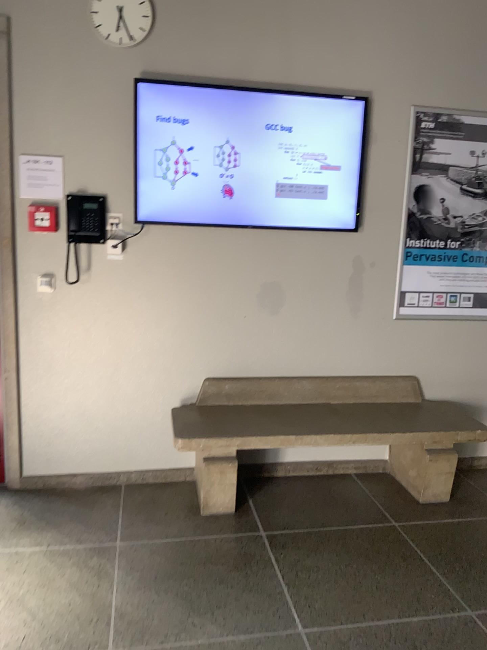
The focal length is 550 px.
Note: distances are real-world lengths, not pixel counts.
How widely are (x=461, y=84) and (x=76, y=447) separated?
3038 mm

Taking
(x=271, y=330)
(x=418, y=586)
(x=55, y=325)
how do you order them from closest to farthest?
(x=418, y=586) → (x=55, y=325) → (x=271, y=330)

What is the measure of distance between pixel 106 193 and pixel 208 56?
0.90m

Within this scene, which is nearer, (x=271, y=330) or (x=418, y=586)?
(x=418, y=586)

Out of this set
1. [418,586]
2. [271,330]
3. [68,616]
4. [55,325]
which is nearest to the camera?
[68,616]

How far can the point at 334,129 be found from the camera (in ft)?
9.90

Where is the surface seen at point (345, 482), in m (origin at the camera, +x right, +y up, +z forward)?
(0.59, -0.94, 3.23)

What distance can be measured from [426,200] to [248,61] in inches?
50.7

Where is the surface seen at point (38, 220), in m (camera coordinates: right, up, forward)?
(-1.08, 0.53, 2.85)

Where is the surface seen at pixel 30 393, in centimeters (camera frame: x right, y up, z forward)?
(-117, -39, 299)

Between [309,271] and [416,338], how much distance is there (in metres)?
0.80

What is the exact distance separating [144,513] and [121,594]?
66cm

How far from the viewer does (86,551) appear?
8.11 ft

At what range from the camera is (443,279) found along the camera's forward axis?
3.33m

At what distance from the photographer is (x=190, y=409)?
2.98 meters

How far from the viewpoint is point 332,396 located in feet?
10.5

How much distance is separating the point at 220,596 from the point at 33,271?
1849 mm

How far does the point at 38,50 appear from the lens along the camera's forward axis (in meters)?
2.72

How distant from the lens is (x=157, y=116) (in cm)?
283

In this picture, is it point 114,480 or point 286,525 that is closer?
point 286,525

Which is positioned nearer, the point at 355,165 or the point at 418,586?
the point at 418,586

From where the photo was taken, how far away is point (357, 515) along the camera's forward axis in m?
2.86

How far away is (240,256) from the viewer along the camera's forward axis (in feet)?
10.1
